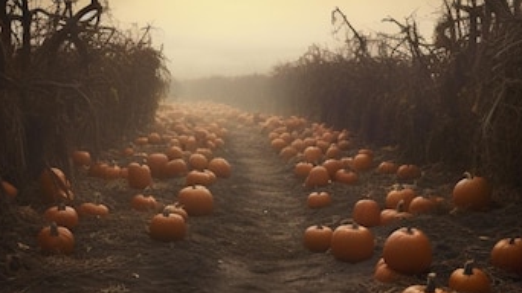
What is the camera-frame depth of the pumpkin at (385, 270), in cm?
696.1
